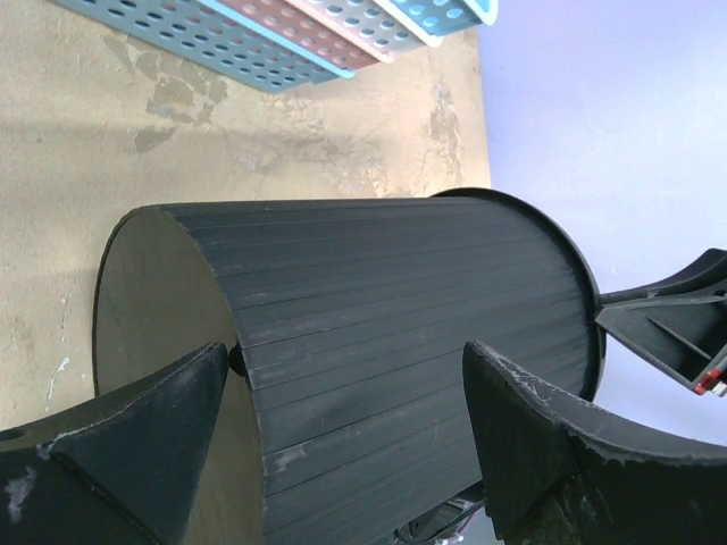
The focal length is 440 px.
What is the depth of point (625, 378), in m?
0.710
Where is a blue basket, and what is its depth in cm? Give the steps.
Location: (443, 17)
Edge pixels: (410, 18), (495, 18)
Size in pixels = 495 - 410 = 85 px
Physical size ≈ 5.0 cm
Depth = focal length × physical size / size in pixels = 440 × 5.0 / 85 = 25.9 cm
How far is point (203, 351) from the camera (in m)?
0.128
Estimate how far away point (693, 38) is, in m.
0.573
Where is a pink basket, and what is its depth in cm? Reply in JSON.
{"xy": [278, 16], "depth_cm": 25.2}
